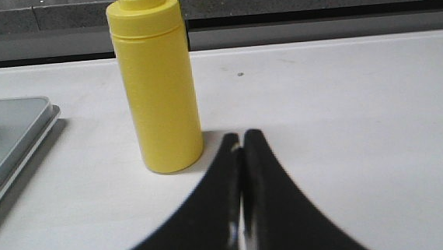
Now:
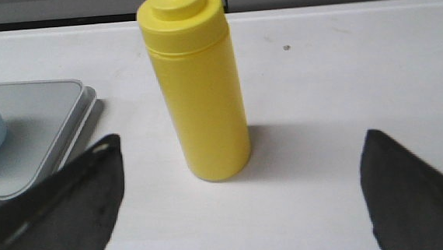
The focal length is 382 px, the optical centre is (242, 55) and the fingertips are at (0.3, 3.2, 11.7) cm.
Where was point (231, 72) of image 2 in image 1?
[185, 63]
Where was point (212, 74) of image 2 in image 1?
[168, 59]
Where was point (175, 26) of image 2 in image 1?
[138, 12]
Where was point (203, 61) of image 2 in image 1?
[160, 45]
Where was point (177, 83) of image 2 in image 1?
[137, 66]
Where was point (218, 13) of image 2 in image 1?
[175, 7]
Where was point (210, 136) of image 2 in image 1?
[164, 123]
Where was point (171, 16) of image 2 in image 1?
[135, 7]
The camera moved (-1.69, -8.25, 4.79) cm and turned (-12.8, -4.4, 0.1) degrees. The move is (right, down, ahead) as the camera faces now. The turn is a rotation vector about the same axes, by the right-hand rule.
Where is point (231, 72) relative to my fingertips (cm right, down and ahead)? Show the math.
In image 1: (185, 63)
Lens distortion: small
With the camera's turn undone = (185, 63) rotated by (12.8, 4.4, -0.1) degrees = (214, -23)
Shift in y = -23 - 72 = -95 px
Pixels from centre = -23 - 55 = -78 px
Depth = (focal length * move down - pixels from centre * move ahead) / shift = (382 * (-8.25) - (-78) * 4.79) / (-95) = (-3151.5 - (-373.62)) / (-95) = -2777.88 / (-95) = 29.2 cm
Right of the camera = (x - centre x) * depth / focal length = (231 - 242) * 29.2 / 382 = -0.8 cm
Down from the camera = (y - centre y) * depth / focal length = (72 - 55) * 29.2 / 382 = 1.3 cm
From the fingertips = (right, down, depth) - fingertips = (-0.8, 1.3, 29.2) - (0.3, 3.2, 11.7) = (-1.1, -1.9, 17.5) cm
Would closing now pinch that exact spot? no
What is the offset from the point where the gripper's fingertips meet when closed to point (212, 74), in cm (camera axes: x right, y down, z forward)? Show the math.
In image 1: (168, 59)
Lens distortion: small
With the camera's turn undone = (168, 59) rotated by (12.8, 4.4, -0.1) degrees = (197, -27)
Shift in y = -27 - 74 = -101 px
Pixels from centre = -27 - 55 = -82 px
Depth = (focal length * move down - pixels from centre * move ahead) / shift = (382 * (-8.25) - (-82) * 4.79) / (-101) = (-3151.5 - (-392.78)) / (-101) = -2758.72 / (-101) = 27.3 cm
Right of the camera = (x - centre x) * depth / focal length = (212 - 242) * 27.3 / 382 = -2.1 cm
Down from the camera = (y - centre y) * depth / focal length = (74 - 55) * 27.3 / 382 = 1.4 cm
From the fingertips = (right, down, depth) - fingertips = (-2.1, 1.4, 27.3) - (0.3, 3.2, 11.7) = (-2.4, -1.8, 15.6) cm
Would closing now pinch that exact spot? no
